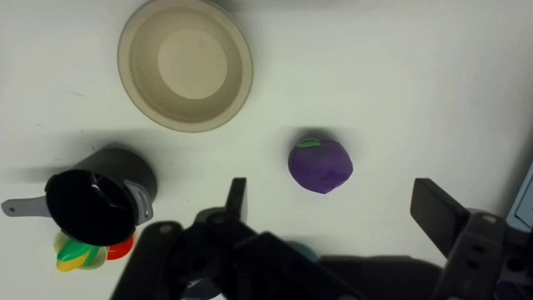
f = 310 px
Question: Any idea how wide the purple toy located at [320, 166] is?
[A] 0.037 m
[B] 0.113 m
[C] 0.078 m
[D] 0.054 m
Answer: C

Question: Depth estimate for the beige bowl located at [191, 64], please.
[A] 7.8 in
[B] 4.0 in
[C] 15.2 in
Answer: C

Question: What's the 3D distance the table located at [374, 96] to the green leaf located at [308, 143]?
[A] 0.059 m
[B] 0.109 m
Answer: B

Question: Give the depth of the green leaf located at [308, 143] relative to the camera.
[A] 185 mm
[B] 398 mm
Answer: B

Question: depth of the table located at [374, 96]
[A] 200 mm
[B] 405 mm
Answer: B

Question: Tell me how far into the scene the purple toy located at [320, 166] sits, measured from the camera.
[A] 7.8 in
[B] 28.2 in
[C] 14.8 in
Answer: C

